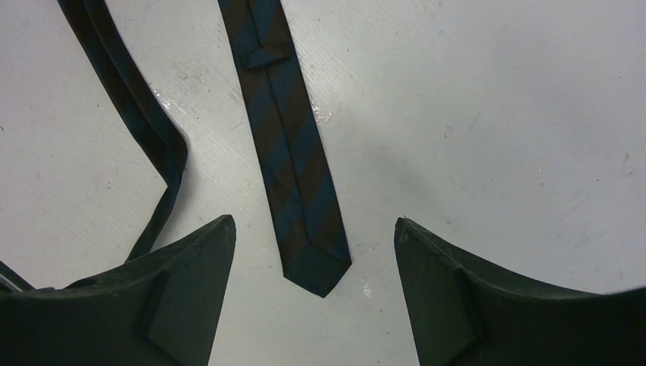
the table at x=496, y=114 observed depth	31 centimetres
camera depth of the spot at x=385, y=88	31 centimetres
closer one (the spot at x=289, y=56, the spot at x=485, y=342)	The spot at x=485, y=342
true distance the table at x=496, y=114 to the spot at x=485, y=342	29 centimetres
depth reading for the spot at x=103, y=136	32 centimetres
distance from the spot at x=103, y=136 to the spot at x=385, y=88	28 centimetres
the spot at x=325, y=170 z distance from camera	32 centimetres
